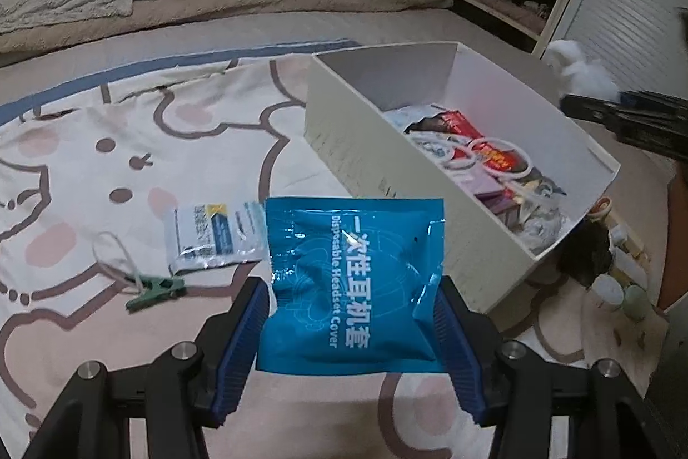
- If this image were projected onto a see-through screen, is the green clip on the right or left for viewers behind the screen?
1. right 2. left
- 1
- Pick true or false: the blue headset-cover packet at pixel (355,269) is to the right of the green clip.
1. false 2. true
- 2
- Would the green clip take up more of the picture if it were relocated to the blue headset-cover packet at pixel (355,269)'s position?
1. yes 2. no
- 1
